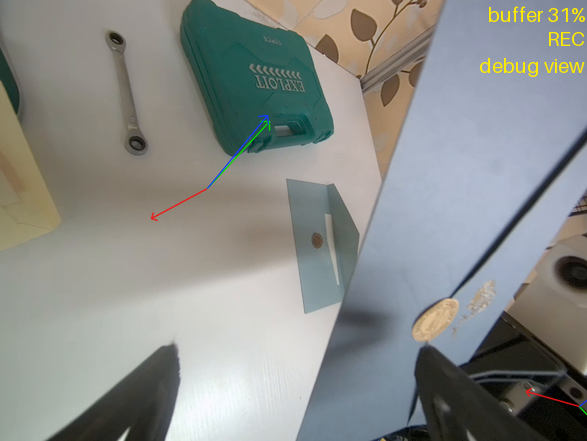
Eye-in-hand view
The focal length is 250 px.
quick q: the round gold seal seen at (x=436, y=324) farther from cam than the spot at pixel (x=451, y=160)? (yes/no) yes
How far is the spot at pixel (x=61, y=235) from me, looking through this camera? ~22.7 cm
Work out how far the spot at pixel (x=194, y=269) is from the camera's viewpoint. ~29.9 cm
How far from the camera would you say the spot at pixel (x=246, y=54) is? ~35.9 cm
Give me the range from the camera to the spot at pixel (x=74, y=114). ~25.2 cm
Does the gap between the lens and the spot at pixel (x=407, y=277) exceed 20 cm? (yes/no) no
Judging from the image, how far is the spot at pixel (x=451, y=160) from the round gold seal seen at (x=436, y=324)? ~7.9 cm
